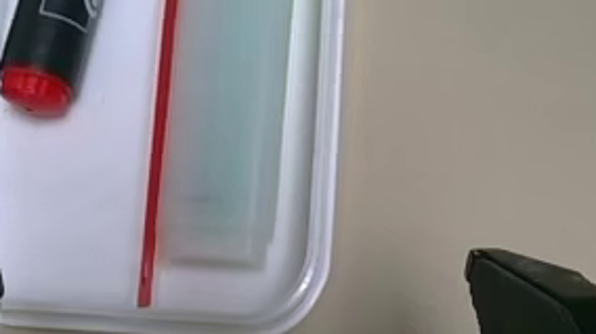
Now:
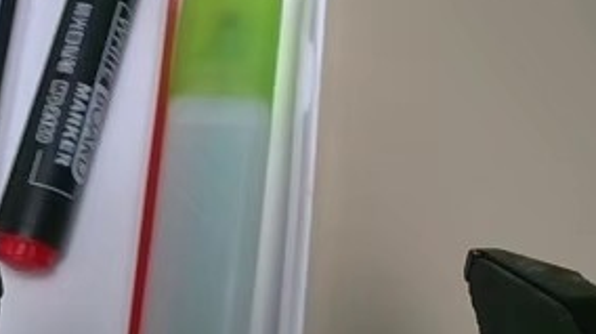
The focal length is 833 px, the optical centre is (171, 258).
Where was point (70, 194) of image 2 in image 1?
[83, 26]
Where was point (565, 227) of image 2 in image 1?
out of view
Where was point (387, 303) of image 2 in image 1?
[427, 126]
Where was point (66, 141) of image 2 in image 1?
out of view
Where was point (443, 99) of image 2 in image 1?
out of view
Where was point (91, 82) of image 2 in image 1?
out of view
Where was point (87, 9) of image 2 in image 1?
out of view
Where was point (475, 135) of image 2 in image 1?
out of view
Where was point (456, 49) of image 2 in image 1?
out of view
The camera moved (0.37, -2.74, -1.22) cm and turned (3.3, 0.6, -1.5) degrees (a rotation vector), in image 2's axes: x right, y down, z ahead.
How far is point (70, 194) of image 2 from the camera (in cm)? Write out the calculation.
Same point in image 1: (83, 26)
Lens distortion: small
Without the rotation = (83, 26) rotated by (-3.3, -0.6, 1.5) degrees = (81, 74)
Shift in y = 74 - 194 = -120 px
Pixels from centre = 74 - 258 = -184 px
Depth = (focal length · move down - pixels from centre · move ahead) / shift = (833 · (-2.74) - (-184) · (-1.22)) / (-120) = (-2282.42 - 224.48) / (-120) = -2506.9 / (-120) = 20.9 cm
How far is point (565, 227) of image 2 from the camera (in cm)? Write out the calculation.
Same point in image 1: out of view, so can't triangulate
Depth ≈ 19.3 cm
